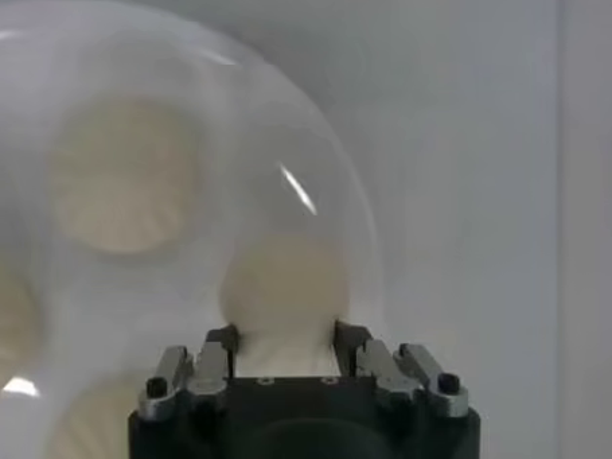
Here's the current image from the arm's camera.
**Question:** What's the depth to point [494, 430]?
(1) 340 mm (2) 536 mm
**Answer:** 1

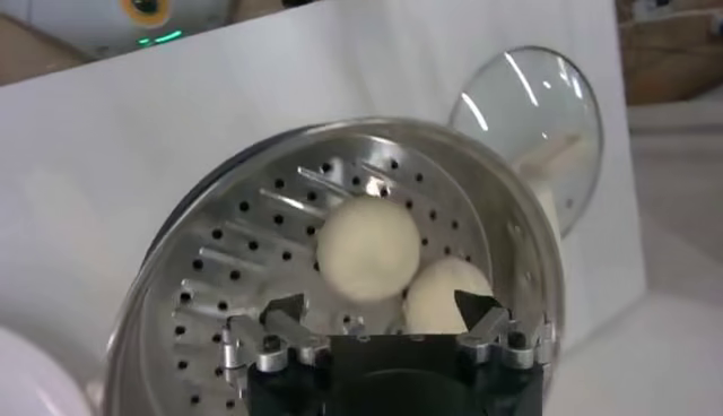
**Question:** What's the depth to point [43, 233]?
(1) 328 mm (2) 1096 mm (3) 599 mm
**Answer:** 1

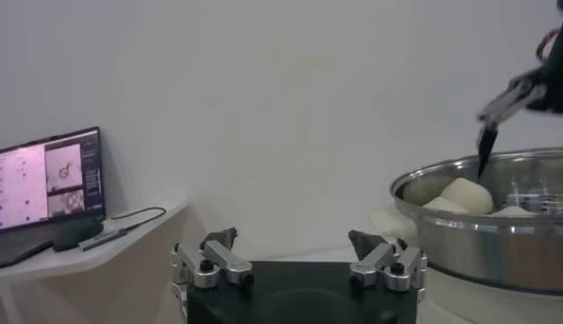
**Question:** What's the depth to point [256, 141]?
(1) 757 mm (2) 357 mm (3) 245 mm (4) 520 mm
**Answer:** 1

